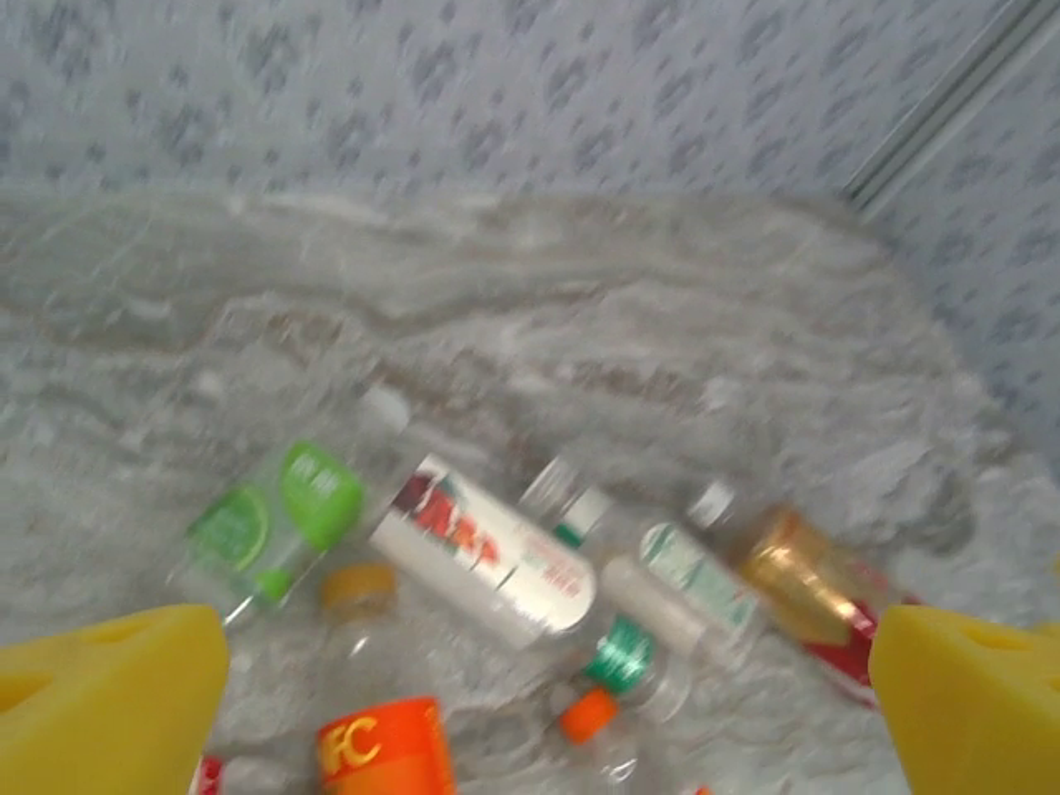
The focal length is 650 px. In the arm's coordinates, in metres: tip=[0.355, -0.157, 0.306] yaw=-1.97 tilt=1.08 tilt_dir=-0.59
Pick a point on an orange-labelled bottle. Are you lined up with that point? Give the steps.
Orange-labelled bottle: pixel (386, 746)
Going straight down, the gripper lands at: (369, 775)
Error right in the picture ≈ 0.005 m
Error up in the picture ≈ 0.011 m
Picture right, in the arm's axes = (cos(yaw), sin(yaw)) = (cos(-1.97), sin(-1.97)) = (-0.389, -0.921)
Picture up, in the arm's axes = (-sin(yaw), cos(yaw)) = (0.921, -0.389)
Move = error right × picture right + error up × picture up = 0.005 × (-0.389, -0.921) + 0.011 × (0.921, -0.389) = (0.008, -0.009) m
New position = tip + move = (0.355, -0.157) + (0.008, -0.009) = (0.363, -0.166) m
Distance to move = √(0.008² + (-0.009)²) = 0.012 m
Lined up (within 0.02 m)? 0.012 < 0.02, so yes
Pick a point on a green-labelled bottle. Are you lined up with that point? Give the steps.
Green-labelled bottle: pixel (274, 522)
Going straight down, the gripper lands at: (369, 775)
Error right in the picture ≈ -0.063 m
Error up in the picture ≈ 0.107 m
Picture right, in the arm's axes = (cos(yaw), sin(yaw)) = (cos(-1.97), sin(-1.97)) = (-0.389, -0.921)
Picture up, in the arm's axes = (-sin(yaw), cos(yaw)) = (0.921, -0.389)
Move = error right × picture right + error up × picture up = -0.063 × (-0.389, -0.921) + 0.107 × (0.921, -0.389) = (0.123, 0.016) m
New position = tip + move = (0.355, -0.157) + (0.123, 0.016) = (0.478, -0.141) m
Distance to move = √(0.123² + 0.016²) = 0.124 m
Lined up (within 0.02 m)? 0.124 ≥ 0.02, so no
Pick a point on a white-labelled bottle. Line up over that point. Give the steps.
White-labelled bottle: pixel (481, 555)
Going straight down, the gripper lands at: (369, 775)
Error right in the picture ≈ 0.042 m
Error up in the picture ≈ 0.100 m
Picture right, in the arm's axes = (cos(yaw), sin(yaw)) = (cos(-1.97), sin(-1.97)) = (-0.389, -0.921)
Picture up, in the arm's axes = (-sin(yaw), cos(yaw)) = (0.921, -0.389)
Move = error right × picture right + error up × picture up = 0.042 × (-0.389, -0.921) + 0.100 × (0.921, -0.389) = (0.076, -0.078) m
New position = tip + move = (0.355, -0.157) + (0.076, -0.078) = (0.431, -0.235) m
Distance to move = √(0.076² + (-0.078)²) = 0.109 m
Lined up already (within 0.02 m)? 0.109 ≥ 0.02, so no
